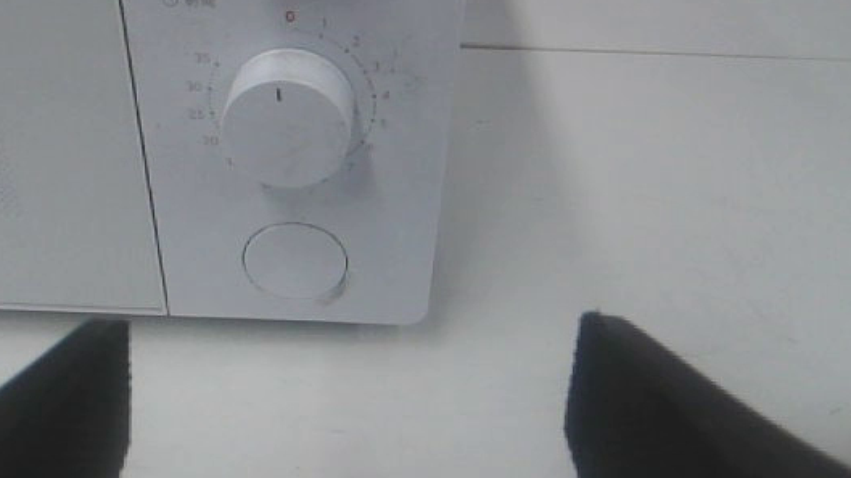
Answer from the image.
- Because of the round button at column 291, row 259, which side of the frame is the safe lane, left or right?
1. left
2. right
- 2
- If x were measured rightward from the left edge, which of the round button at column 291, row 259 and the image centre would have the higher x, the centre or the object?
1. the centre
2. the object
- 1
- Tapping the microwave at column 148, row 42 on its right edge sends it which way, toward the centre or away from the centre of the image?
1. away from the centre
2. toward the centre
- 1
